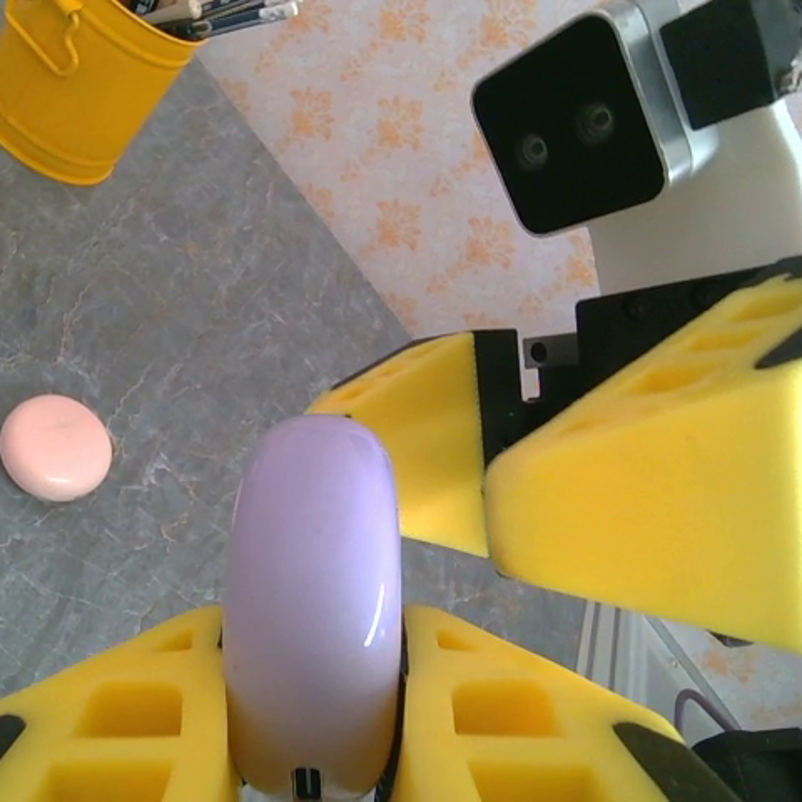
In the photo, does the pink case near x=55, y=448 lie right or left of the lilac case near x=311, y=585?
left
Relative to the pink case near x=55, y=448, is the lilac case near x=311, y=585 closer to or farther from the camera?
closer
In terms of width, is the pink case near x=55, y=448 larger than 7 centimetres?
no
